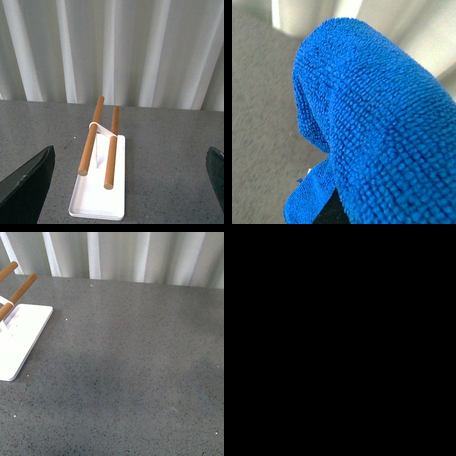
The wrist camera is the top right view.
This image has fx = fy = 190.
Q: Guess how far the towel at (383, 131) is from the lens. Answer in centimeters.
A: 6.1
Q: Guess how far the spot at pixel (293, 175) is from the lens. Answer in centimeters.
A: 32.6
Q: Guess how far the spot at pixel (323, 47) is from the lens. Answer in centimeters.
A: 8.6
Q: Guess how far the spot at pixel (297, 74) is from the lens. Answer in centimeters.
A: 9.3
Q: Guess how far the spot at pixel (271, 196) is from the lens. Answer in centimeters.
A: 30.3
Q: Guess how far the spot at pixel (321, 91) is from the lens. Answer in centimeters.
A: 8.0
